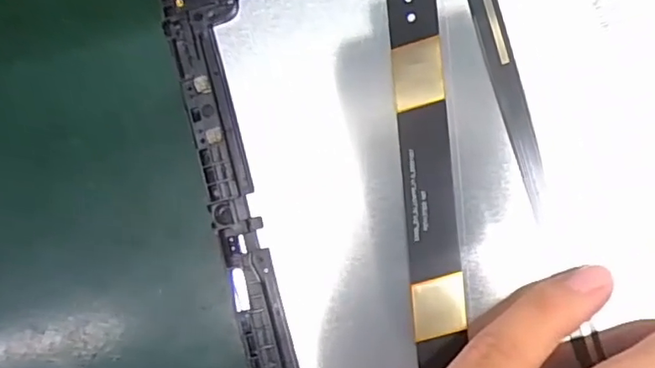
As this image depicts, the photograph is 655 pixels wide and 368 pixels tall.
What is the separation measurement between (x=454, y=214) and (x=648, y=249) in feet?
0.169

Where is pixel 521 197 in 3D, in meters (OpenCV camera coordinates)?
(0.052, 0.004, 0.149)

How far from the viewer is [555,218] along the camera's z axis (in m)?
0.148

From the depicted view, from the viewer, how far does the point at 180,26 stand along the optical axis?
0.540ft

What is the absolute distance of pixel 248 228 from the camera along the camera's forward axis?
0.518ft

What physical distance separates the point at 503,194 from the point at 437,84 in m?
0.034

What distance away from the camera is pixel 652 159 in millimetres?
148

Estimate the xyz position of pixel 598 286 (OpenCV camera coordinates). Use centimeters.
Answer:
(6.6, 2.5, 13.6)

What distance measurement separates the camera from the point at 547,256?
5.78 inches

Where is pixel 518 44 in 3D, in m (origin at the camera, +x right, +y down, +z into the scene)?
(0.051, -0.037, 0.149)

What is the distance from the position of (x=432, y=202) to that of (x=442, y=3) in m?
0.055

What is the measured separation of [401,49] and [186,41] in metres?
0.062

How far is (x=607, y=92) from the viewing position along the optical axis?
148mm

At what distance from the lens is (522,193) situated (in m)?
0.149

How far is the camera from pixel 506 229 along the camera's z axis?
0.486 feet

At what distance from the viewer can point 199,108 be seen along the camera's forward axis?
0.163 metres

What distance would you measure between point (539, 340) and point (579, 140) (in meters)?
0.054
